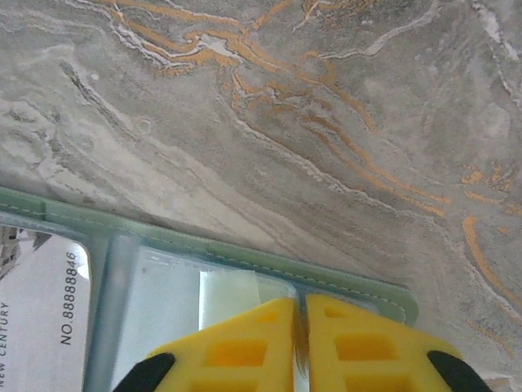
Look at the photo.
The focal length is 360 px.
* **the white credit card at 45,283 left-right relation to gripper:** left
